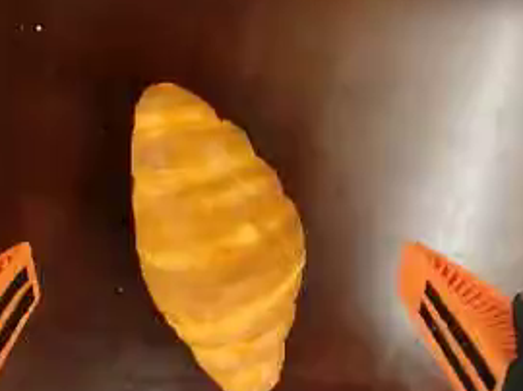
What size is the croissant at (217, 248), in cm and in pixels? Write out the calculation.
Real size ≈ 11.4 cm
Edges: (217, 117), (217, 384)
Size in the image = 384 - 117 = 267 px
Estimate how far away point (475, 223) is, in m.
0.239
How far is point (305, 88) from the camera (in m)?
0.209
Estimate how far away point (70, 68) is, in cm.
19.1
